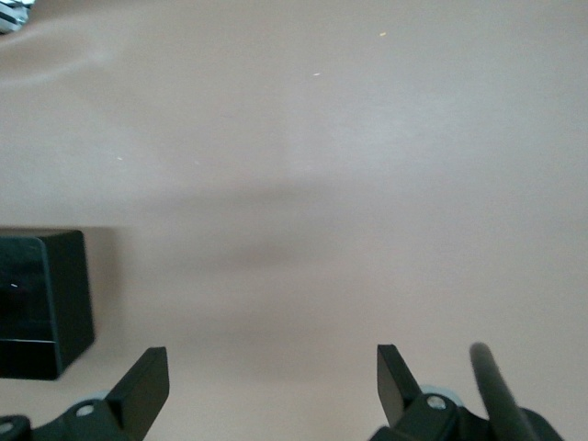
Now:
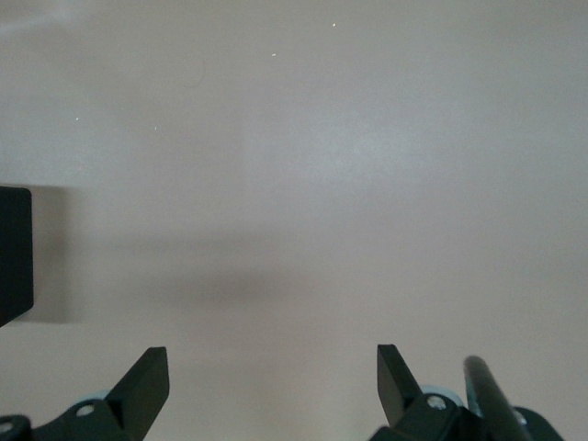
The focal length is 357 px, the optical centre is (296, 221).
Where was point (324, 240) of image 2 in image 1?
[381, 269]
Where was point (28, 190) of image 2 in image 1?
[80, 232]
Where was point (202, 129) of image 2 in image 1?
[245, 159]
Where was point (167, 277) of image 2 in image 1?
[220, 312]
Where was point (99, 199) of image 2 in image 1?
[148, 237]
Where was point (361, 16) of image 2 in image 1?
[413, 19]
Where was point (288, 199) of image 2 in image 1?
[340, 228]
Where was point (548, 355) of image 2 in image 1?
out of view
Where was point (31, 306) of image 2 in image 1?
[93, 343]
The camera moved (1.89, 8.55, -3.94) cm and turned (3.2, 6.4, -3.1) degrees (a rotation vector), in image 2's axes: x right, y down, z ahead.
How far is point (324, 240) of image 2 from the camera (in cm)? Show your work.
Match in image 1: (381, 269)
Lens distortion: small
With the camera's turn undone = (381, 269) rotated by (-3.2, -6.4, 3.1) degrees = (337, 292)
Shift in y = 292 - 240 = 52 px
Pixels from centre = 292 - 221 = 71 px
Depth = (focal length * move down - pixels from centre * move ahead) / shift = (357 * 8.55 - 71 * (-3.94)) / 52 = (3052.35 - (-279.74)) / 52 = 3332.09 / 52 = 64.1 cm
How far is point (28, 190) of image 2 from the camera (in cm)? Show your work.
Match in image 1: (80, 232)
Lens distortion: small
With the camera's turn undone = (80, 232) rotated by (-3.2, -6.4, 3.1) degrees = (20, 240)
Shift in y = 240 - 190 = 50 px
Pixels from centre = 240 - 221 = 19 px
Depth = (focal length * move down - pixels from centre * move ahead) / shift = (357 * 8.55 - 19 * (-3.94)) / 50 = (3052.35 - (-74.86)) / 50 = 3127.21 / 50 = 62.5 cm
